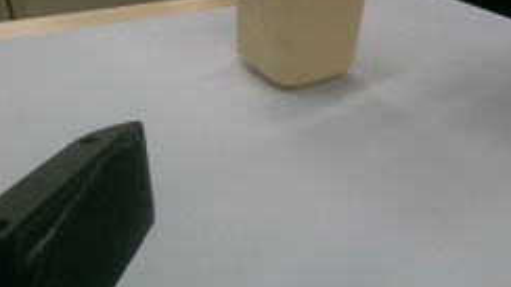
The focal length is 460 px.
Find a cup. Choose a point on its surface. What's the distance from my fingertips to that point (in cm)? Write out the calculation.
Where the fingertips would meet: pixel (361, 137), depth ≈ 11.4 cm
Cup: pixel (302, 7), depth ≈ 32.6 cm
Forward = object depth − fingertip depth = 32.6 − 11.4 = 21.2 cm
Right of the fingertips ≈ -2.4 cm
Down from the fingertips ≈ -7.9 cm
Straight-line distance = √(forward² + right² + down²) = √(21.2² + (-2.4)² + (-7.9)²) = 22.8 cm
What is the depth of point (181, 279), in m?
0.201
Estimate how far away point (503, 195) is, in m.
0.283
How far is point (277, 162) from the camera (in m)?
0.283
